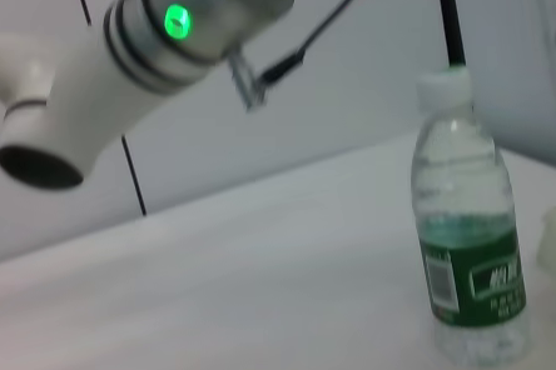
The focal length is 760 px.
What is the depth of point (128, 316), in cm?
61.5
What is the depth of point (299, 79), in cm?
88.4
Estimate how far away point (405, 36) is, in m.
0.927
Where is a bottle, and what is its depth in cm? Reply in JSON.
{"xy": [458, 175], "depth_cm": 43.7}
